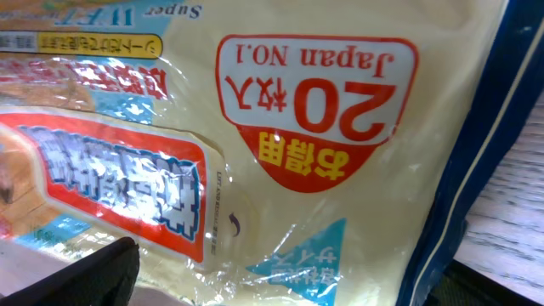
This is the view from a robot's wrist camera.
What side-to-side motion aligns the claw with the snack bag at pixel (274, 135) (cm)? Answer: 0.2 to the right
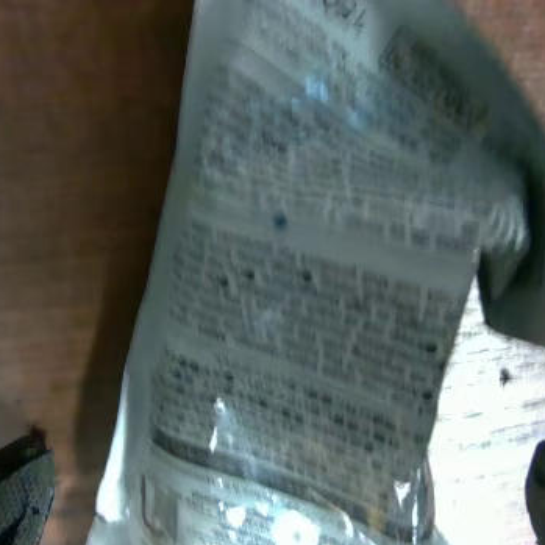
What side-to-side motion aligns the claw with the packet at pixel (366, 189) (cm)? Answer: 1.1 to the right
